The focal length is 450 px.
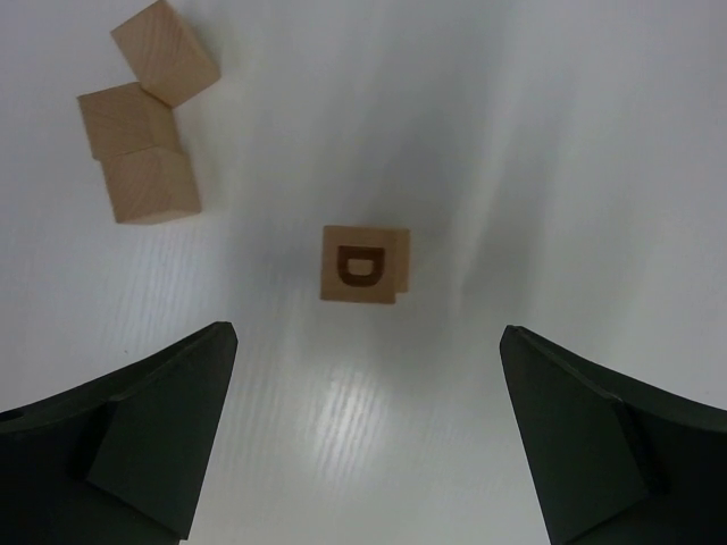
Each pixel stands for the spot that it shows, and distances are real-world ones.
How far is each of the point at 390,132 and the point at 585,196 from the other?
0.104 meters

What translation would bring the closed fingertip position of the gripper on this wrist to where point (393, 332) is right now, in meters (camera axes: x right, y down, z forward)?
(0.014, 0.007, 0.085)

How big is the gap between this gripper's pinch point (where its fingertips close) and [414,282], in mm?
88

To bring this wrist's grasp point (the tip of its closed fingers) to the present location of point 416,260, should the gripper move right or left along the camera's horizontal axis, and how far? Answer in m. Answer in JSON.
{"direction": "right", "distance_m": 0.026}

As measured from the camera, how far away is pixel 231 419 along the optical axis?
240 mm

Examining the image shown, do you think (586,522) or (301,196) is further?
(301,196)

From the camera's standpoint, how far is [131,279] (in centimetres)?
23.4

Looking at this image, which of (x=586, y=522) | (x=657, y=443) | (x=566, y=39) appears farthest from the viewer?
(x=566, y=39)

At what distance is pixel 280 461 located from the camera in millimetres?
241

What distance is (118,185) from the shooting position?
0.659 ft

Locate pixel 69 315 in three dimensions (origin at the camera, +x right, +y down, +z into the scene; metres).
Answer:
(-0.161, 0.020, 0.236)

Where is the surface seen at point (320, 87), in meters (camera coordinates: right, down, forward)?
(-0.026, -0.096, 0.224)

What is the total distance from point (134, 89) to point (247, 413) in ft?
0.551

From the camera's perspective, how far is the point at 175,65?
7.79 inches

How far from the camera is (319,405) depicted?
0.238 metres

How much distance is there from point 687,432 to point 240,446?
22.2cm

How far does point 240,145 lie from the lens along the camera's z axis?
227mm

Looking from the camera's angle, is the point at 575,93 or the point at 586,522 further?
the point at 575,93

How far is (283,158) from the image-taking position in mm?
227

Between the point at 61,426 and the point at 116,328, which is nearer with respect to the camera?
the point at 61,426

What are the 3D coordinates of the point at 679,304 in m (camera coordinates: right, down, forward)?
(0.160, 0.014, 0.229)

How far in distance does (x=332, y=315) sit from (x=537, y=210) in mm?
118

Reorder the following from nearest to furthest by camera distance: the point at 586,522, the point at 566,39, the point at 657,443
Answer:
the point at 657,443 → the point at 586,522 → the point at 566,39

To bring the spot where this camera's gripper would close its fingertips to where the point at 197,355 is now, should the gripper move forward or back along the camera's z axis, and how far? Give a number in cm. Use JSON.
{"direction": "back", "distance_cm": 2.7}

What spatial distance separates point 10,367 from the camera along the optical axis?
0.240 m

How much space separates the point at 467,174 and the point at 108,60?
0.191m

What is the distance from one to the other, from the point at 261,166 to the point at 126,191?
64 millimetres
